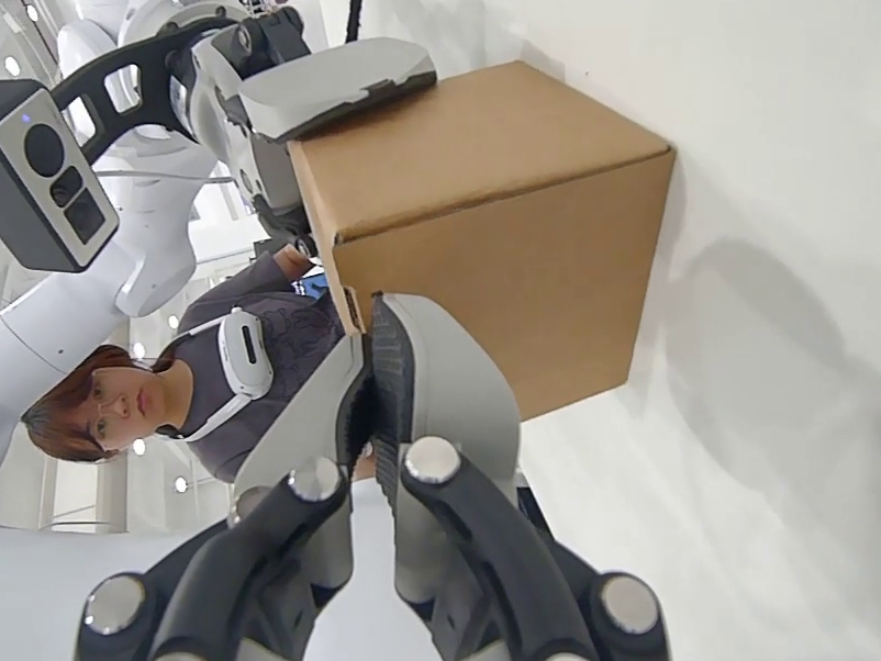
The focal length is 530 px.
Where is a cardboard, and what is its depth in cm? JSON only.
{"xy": [499, 194], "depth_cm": 11.2}
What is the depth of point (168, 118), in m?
0.239
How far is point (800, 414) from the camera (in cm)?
9.7
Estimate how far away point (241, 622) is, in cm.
6.3
